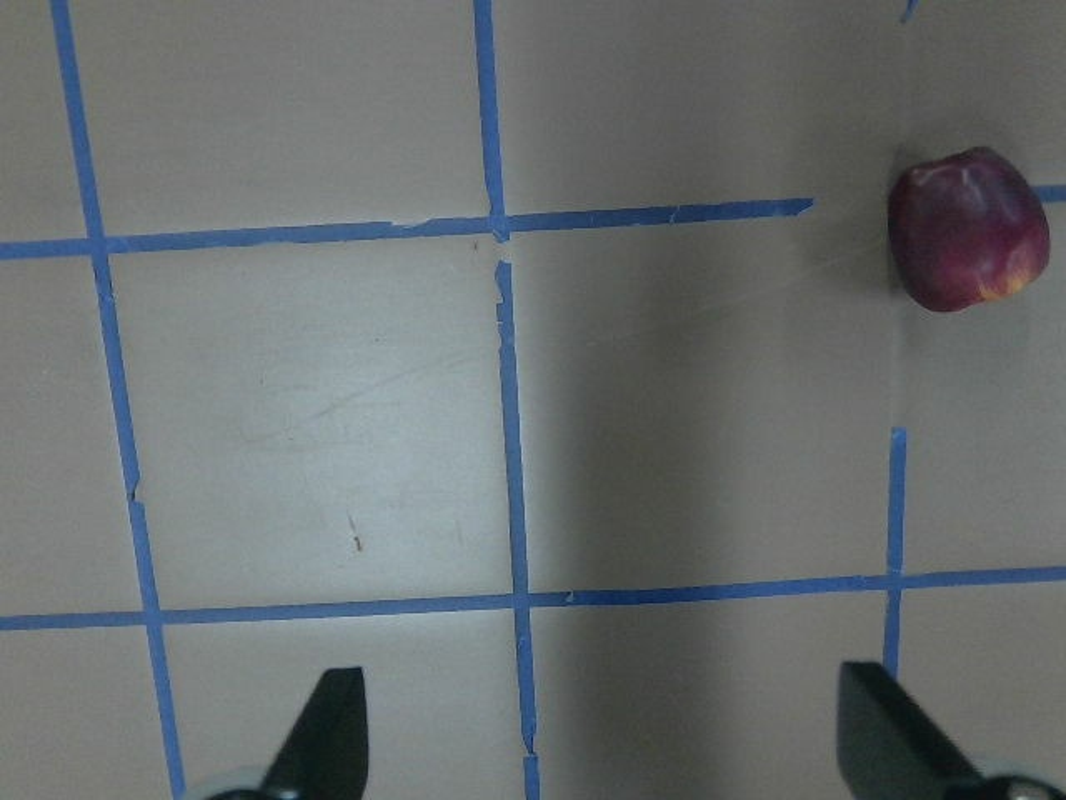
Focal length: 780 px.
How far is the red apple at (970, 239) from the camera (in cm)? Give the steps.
Actual size ≈ 8.0 cm
Endpoints: (946, 158), (988, 300)
Size in the image = √((988 - 946)² + (300 - 158)²) = 148 px
Depth = focal length · actual size / size in the image = 780 · 8.0 / 148 = 42.2 cm
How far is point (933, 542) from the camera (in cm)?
49.8
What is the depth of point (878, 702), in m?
0.124
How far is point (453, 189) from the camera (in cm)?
45.1
